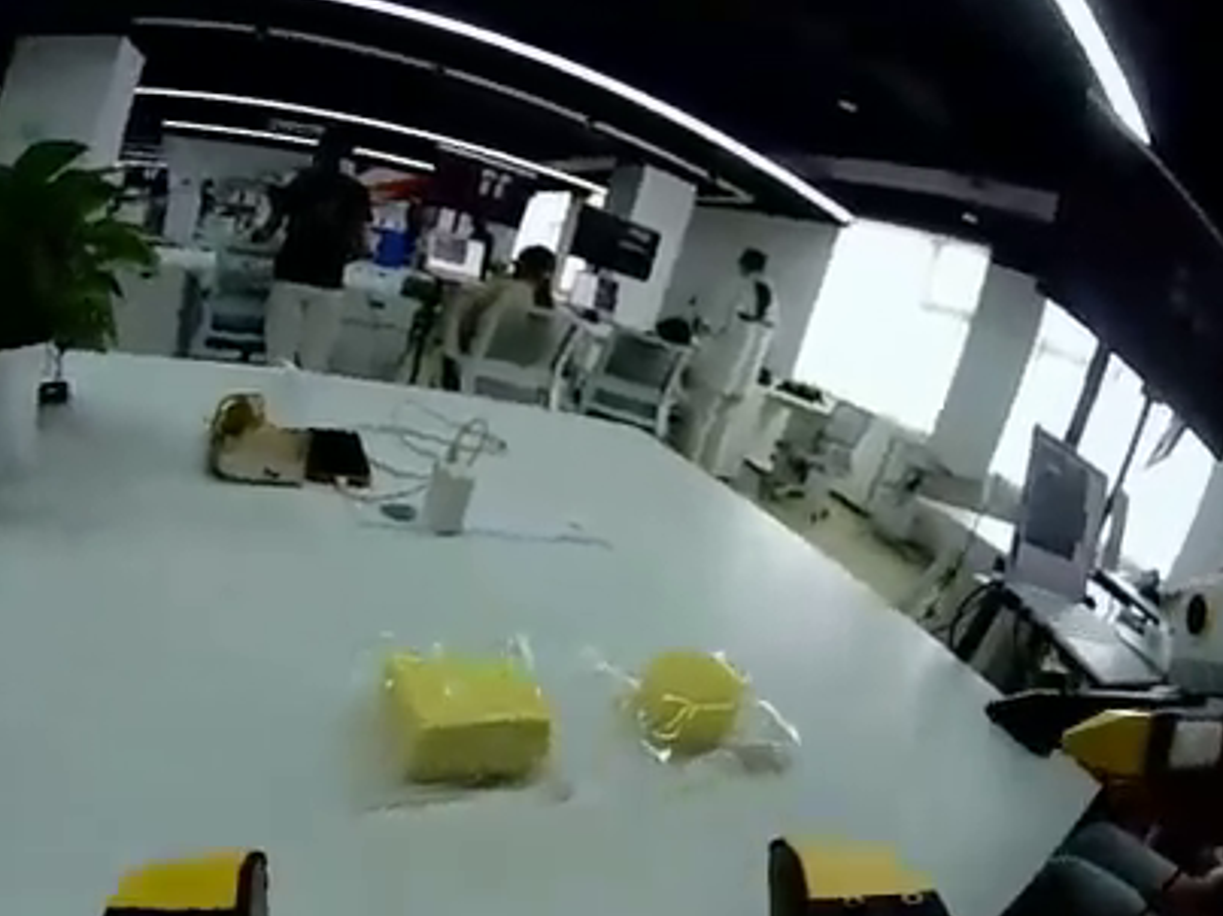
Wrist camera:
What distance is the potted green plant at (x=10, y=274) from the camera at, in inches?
15.4 in

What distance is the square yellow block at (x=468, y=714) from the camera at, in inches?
13.8 in

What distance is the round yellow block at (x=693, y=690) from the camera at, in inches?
17.4 in

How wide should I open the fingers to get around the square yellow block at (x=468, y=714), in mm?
91 mm

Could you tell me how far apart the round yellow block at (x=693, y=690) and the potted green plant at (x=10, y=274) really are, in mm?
670 mm

